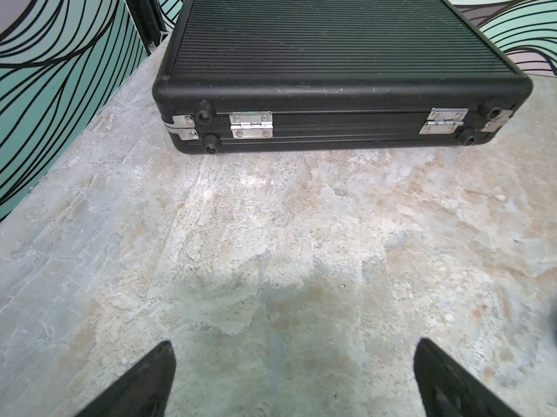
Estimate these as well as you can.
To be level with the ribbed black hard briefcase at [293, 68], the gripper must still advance 15.7cm.
